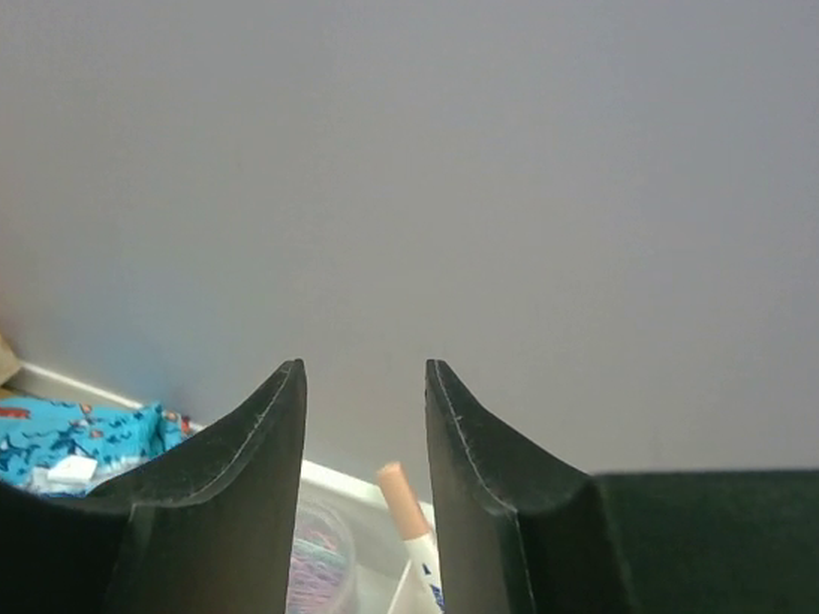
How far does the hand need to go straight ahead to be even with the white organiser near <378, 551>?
0.2 in.
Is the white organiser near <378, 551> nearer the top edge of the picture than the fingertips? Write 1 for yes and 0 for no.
0.
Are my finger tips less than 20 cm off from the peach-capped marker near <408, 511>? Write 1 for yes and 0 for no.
1
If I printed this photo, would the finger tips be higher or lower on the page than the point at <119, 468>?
Higher.
